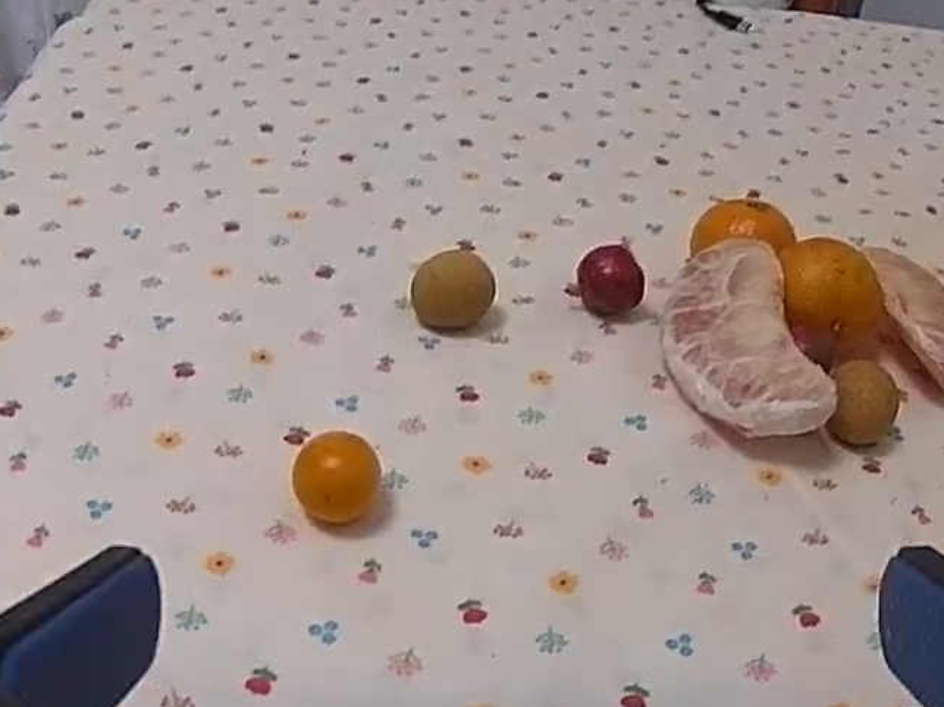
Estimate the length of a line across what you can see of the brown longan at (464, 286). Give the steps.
Actual span ≈ 3.0 cm
Edge pixels: (413, 312), (493, 272)
Span in pixels = sqrt((493 - 413)^2 + (312 - 272)^2) = 89 px
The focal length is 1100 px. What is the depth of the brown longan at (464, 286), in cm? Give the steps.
Distance from the camera = focal length * actual span / span in pixels = 1100 * 3.0 / 89 = 37.1 cm
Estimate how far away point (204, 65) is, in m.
0.53
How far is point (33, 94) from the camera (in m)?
0.47
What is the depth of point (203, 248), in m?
0.39
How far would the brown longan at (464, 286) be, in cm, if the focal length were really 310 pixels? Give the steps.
Distance from the camera = focal length * actual span / span in pixels = 310 * 3.0 / 89 = 10.4 cm
